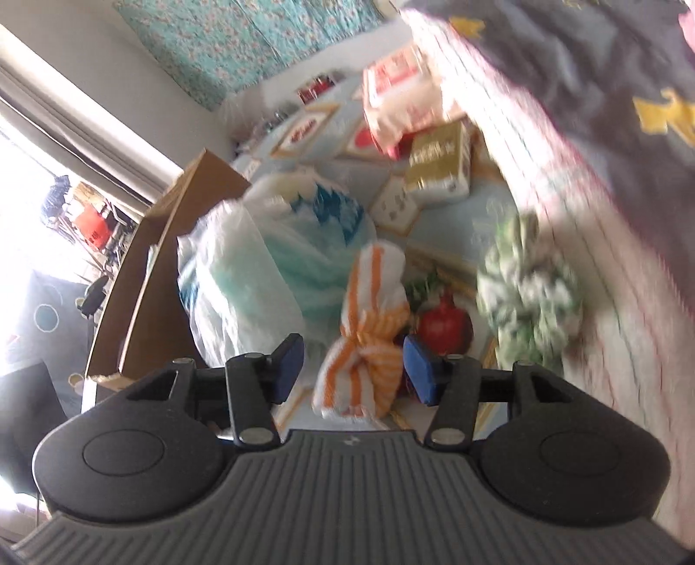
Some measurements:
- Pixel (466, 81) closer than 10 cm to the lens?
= no
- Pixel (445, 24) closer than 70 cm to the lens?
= yes
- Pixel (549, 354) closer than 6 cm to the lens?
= no
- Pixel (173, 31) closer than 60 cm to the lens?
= no
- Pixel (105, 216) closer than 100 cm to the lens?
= no
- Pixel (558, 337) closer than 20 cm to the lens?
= yes
